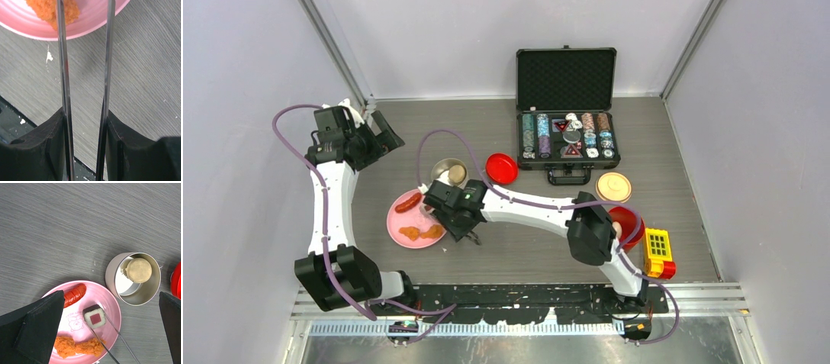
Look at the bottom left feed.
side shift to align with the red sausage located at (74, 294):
left: 0.08m
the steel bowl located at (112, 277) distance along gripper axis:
0.13m
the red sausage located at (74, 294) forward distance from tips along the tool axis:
0.10m
